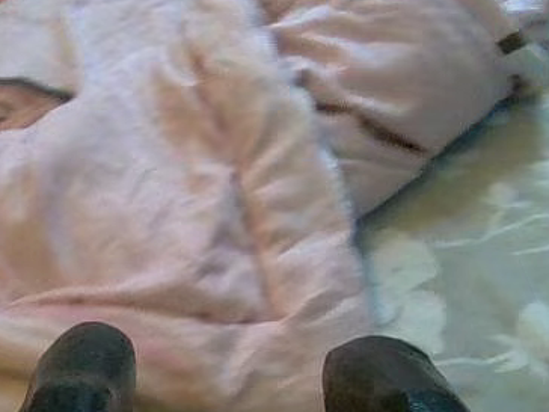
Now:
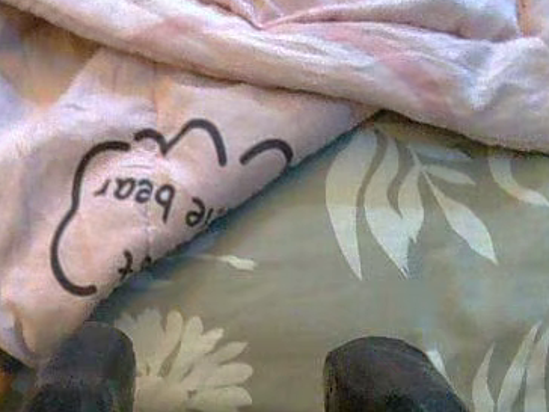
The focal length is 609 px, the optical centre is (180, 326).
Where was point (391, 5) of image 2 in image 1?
[135, 289]
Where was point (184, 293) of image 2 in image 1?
out of view
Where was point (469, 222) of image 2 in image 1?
out of view
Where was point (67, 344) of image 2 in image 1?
on the gripper
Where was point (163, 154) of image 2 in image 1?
out of view
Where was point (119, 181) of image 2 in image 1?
out of view
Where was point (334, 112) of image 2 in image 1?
hidden
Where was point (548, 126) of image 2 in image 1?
[304, 410]
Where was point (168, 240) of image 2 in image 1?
out of view
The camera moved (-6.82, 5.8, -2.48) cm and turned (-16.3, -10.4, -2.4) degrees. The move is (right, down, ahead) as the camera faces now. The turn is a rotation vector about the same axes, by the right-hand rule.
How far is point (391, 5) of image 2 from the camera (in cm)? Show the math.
In image 1: (135, 289)
Lens distortion: small
Without the rotation = (135, 289) rotated by (16.3, 10.4, 2.4) degrees = (253, 107)
Shift in x = 253 - 391 = -138 px
Pixels from centre = 253 - 180 = 73 px
Depth = (focal length · move right - pixels from centre · move ahead) / shift = (609 · (-6.82) - 73 · (-2.48)) / (-138) = (-4153.38 - (-181.04)) / (-138) = -3972.34 / (-138) = 28.8 cm
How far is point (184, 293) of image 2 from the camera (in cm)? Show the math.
In image 1: out of view, so can't triangulate
Depth by eye ≈ 31.6 cm
